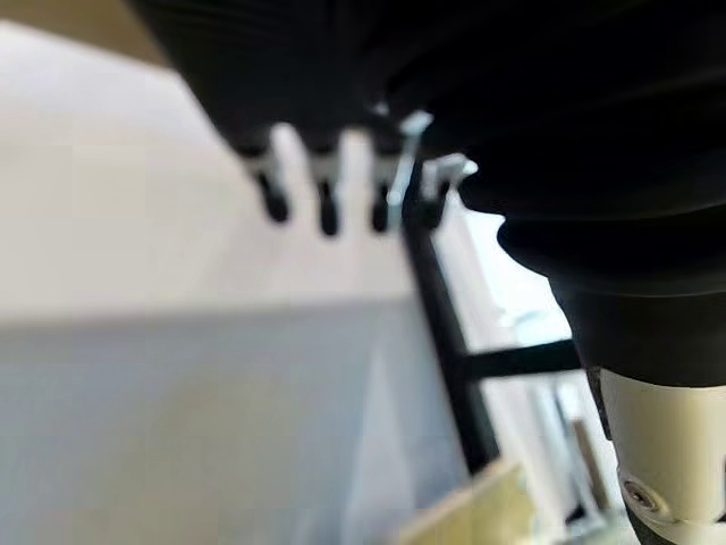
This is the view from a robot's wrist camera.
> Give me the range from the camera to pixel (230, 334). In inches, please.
7.9 in
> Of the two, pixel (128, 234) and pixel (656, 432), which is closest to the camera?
pixel (656, 432)
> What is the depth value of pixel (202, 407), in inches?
7.1 in
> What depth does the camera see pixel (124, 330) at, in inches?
6.5 in
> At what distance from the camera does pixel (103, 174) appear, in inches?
7.0 in
